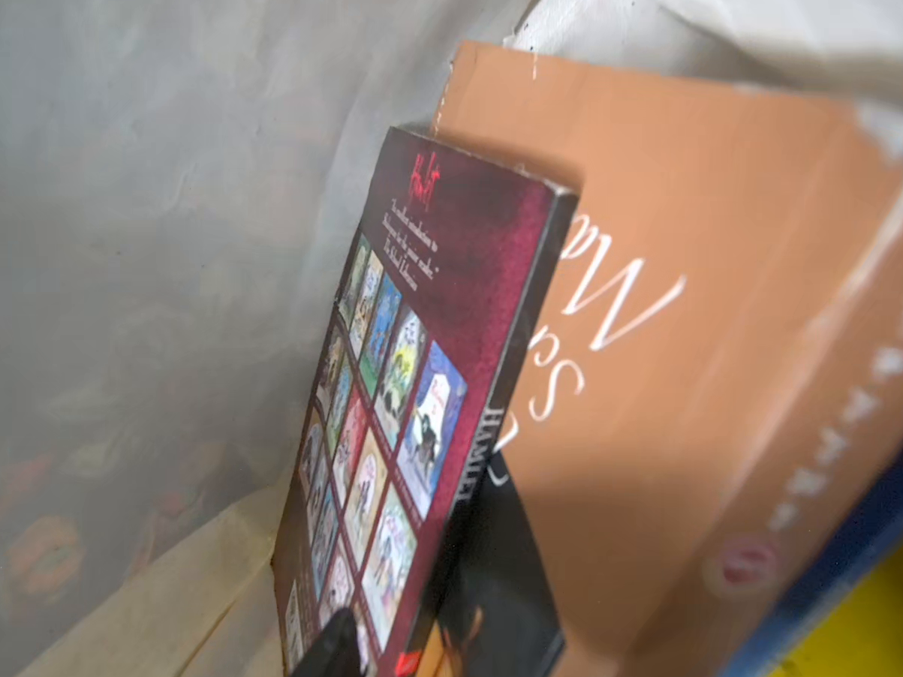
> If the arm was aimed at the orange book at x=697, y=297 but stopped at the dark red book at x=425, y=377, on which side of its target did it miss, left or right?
Left.
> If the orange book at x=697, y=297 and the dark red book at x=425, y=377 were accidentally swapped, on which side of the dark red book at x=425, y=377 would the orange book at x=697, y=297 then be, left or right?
Left.
